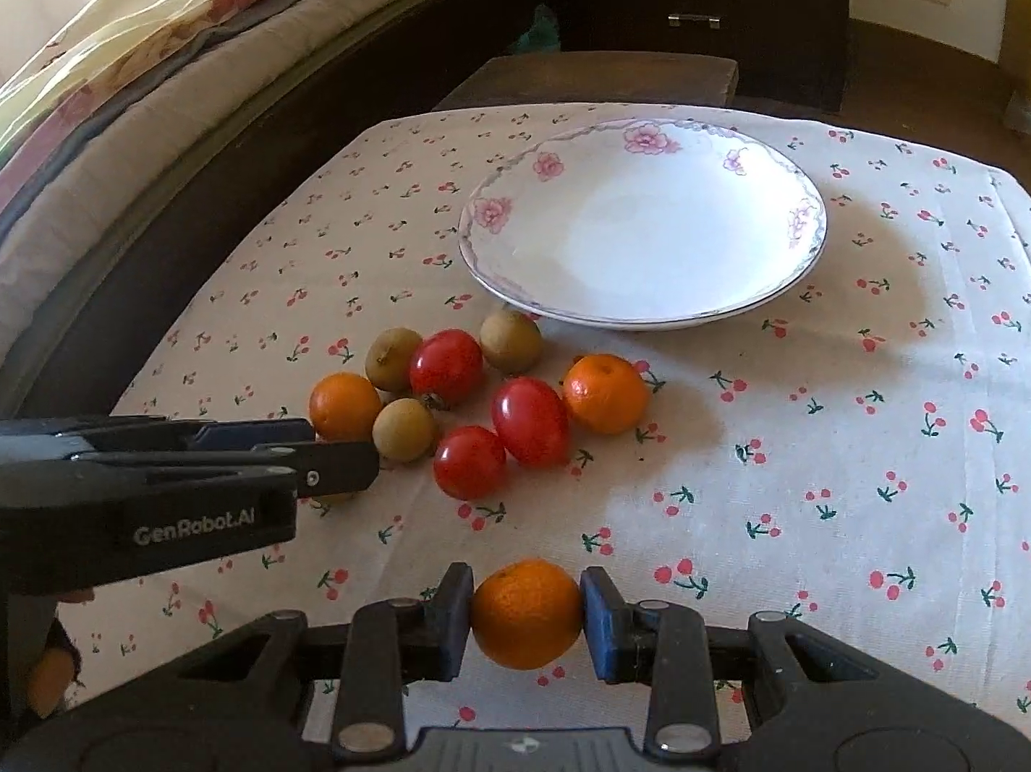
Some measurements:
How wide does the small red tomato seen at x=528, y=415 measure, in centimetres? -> 2.8 centimetres
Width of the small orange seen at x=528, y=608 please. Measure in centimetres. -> 2.8 centimetres
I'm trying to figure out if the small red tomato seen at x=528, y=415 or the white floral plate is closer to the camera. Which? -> the small red tomato
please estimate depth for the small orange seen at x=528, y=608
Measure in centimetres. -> 12.2 centimetres
